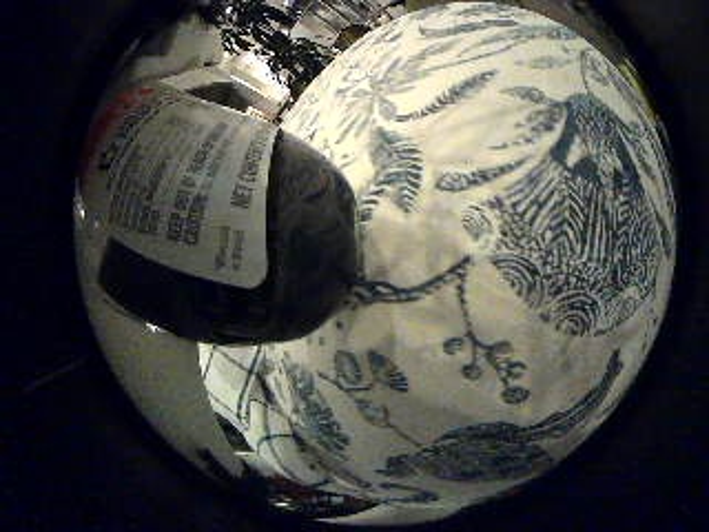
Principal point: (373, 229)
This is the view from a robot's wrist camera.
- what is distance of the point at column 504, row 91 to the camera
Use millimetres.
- It's roughly 52 mm from the lens.
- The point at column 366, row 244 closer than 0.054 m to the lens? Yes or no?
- No
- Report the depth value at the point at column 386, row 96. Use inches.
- Maybe 4.3 in.
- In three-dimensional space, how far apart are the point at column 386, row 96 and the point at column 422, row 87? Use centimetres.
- approx 3.3 cm
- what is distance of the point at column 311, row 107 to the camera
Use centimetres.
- Around 27.1 cm.
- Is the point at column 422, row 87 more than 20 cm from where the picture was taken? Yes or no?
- No
